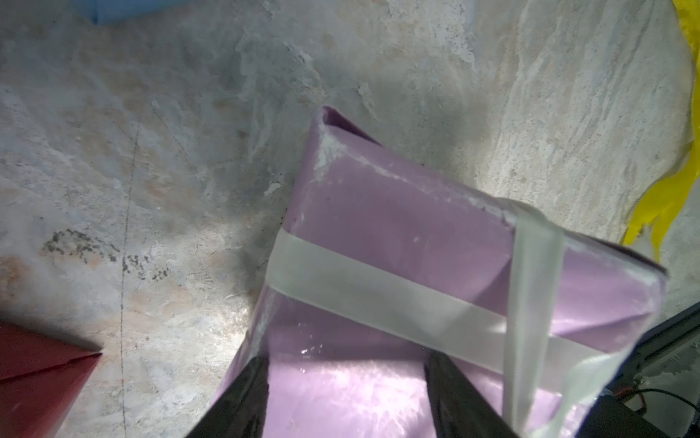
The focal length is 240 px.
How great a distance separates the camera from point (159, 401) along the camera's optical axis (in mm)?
164

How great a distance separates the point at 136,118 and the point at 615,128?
37.6 centimetres

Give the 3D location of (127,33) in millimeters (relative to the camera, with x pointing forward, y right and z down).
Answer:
(120, -107, -88)

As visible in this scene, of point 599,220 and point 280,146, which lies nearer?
point 280,146

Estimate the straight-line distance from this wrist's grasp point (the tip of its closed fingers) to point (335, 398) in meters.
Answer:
0.024

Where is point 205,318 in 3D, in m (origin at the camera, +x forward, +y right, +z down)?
(0.161, -0.092, 0.058)

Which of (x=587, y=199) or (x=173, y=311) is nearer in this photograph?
(x=173, y=311)

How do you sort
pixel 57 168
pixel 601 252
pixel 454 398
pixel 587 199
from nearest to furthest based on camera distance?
pixel 454 398 < pixel 601 252 < pixel 57 168 < pixel 587 199

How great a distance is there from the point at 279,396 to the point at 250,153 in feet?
0.394

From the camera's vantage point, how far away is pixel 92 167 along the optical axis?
0.128m

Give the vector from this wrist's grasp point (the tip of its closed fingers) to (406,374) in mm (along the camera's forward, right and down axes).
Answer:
(11, 26, 10)

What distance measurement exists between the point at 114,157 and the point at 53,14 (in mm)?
60

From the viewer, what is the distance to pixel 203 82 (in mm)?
133

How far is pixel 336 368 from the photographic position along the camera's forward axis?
0.341 ft

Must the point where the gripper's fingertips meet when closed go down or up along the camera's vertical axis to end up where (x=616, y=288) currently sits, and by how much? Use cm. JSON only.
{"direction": "up", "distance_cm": 2.6}

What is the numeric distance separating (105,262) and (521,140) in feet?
0.987

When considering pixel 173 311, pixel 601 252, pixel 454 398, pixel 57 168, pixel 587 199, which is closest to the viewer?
pixel 454 398

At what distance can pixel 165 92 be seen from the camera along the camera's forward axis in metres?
0.130

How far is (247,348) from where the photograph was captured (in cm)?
10.0

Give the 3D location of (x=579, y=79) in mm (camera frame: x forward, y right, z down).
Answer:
(205, 196, -113)

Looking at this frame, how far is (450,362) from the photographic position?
0.086 meters

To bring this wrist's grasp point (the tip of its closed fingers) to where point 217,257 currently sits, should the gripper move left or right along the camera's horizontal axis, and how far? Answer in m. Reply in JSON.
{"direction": "left", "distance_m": 0.081}

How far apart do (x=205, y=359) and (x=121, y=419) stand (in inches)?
2.44

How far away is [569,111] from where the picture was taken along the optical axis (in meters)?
0.210

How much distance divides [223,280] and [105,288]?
2.46 inches

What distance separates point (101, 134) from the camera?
0.126m

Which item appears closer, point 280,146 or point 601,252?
point 601,252
